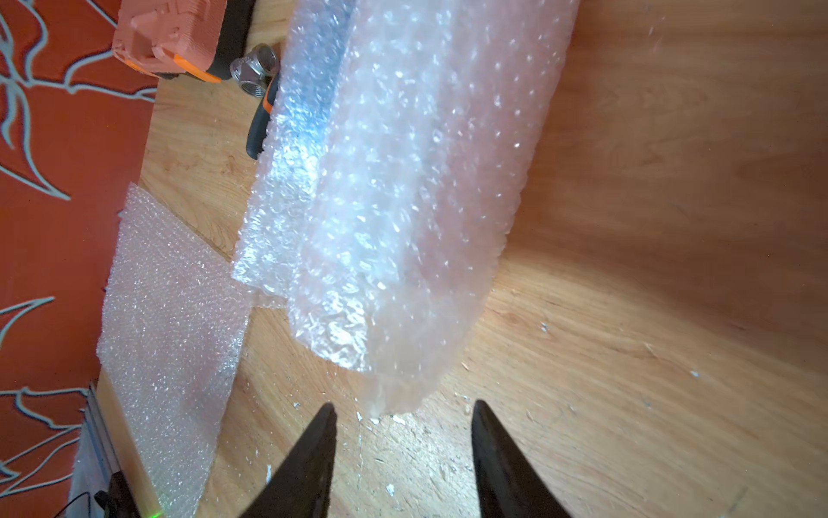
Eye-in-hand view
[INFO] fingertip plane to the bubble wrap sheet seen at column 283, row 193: 11 centimeters.
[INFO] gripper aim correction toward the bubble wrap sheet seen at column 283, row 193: Left: 8 centimeters, up: 4 centimeters.
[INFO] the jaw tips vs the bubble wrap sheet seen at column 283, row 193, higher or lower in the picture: Lower.
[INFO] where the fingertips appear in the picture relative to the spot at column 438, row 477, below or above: Above.
